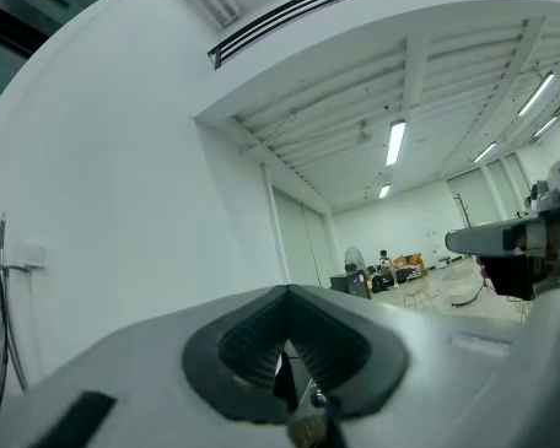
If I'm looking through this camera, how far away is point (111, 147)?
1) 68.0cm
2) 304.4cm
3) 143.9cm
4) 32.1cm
1
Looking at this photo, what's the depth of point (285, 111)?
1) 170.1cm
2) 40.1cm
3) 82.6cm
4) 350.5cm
1
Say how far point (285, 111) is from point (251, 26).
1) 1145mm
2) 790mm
1
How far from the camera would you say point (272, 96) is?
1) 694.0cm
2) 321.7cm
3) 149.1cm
3
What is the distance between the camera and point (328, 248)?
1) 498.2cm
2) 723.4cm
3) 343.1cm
1
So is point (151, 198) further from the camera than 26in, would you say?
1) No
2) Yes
2
